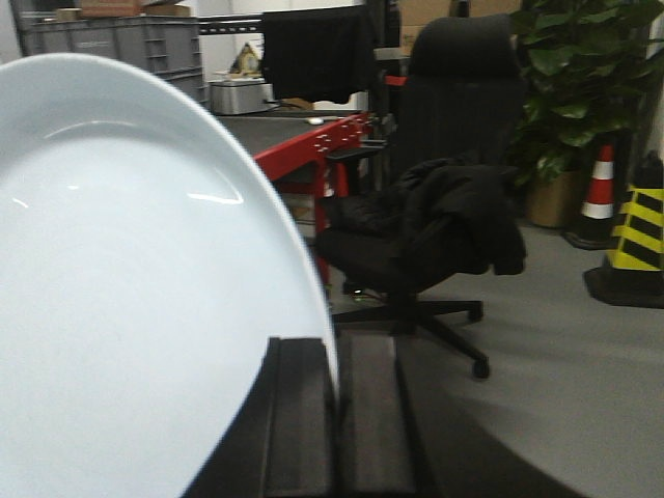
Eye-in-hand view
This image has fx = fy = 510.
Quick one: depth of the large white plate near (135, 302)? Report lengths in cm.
16.6 cm
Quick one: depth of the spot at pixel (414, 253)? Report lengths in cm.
142.3 cm
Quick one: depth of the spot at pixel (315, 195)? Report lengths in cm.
193.8 cm
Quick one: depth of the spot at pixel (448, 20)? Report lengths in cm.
179.8 cm
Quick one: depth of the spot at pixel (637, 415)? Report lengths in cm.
150.0 cm
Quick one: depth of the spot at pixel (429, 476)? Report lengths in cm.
7.2 cm
